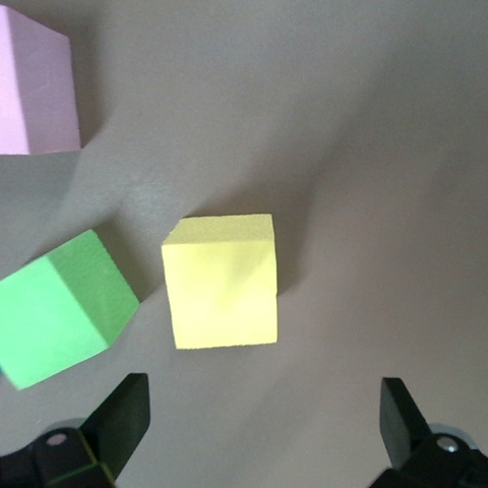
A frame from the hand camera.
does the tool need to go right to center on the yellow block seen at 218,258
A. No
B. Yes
A. No
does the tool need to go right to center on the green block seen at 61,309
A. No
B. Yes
A. No
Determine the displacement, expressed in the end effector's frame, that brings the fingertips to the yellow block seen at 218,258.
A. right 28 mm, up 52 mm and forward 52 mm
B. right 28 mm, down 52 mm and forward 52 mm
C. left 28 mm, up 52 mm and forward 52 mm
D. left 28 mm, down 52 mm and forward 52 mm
C. left 28 mm, up 52 mm and forward 52 mm
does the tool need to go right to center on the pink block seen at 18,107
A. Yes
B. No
B. No
